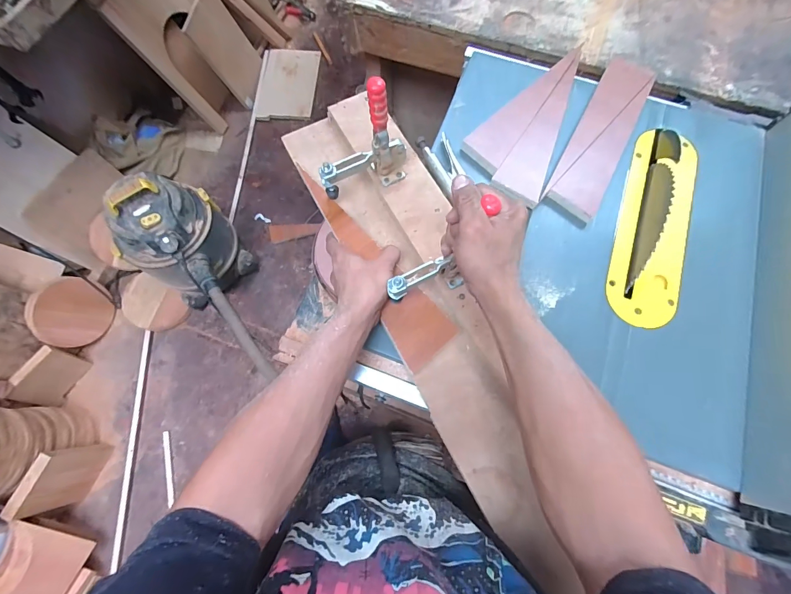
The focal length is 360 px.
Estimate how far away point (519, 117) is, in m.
0.573
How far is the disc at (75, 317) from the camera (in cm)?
125.3
